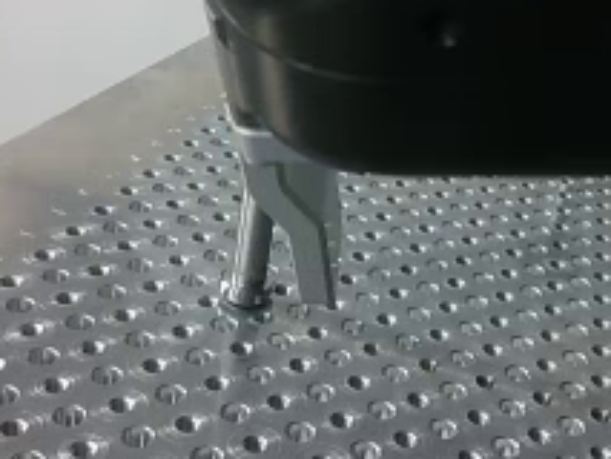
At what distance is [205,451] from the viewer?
0.247 meters

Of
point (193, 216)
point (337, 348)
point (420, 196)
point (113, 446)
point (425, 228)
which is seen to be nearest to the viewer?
point (113, 446)

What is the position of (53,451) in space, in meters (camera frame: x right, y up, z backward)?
(-0.065, -0.058, -0.240)

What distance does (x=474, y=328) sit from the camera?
0.320 meters

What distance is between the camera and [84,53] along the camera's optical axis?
1369mm

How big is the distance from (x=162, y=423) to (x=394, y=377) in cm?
7.9

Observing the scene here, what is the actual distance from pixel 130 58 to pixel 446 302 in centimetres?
109.8

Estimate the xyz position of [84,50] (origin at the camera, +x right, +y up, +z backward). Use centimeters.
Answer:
(-32.5, 26.7, -136.6)

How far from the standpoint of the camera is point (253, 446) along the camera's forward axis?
0.252m

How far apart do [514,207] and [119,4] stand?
1022mm

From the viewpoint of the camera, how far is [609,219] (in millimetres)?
422

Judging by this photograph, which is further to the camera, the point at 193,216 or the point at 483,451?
the point at 193,216

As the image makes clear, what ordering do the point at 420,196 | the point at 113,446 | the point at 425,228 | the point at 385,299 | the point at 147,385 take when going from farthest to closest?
the point at 420,196 > the point at 425,228 > the point at 385,299 > the point at 147,385 > the point at 113,446

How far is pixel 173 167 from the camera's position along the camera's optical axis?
39.8cm

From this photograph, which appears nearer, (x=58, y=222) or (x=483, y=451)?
(x=483, y=451)

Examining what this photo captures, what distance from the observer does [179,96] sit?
18.74 inches

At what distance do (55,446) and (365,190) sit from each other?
8.05 inches

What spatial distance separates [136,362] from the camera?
276mm

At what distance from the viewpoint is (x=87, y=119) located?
1.420 ft

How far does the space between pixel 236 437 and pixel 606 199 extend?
271mm

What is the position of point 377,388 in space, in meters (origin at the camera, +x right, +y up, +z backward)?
(0.023, -0.051, -0.279)

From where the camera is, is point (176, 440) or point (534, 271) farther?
point (534, 271)

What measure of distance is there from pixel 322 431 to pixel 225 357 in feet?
0.144
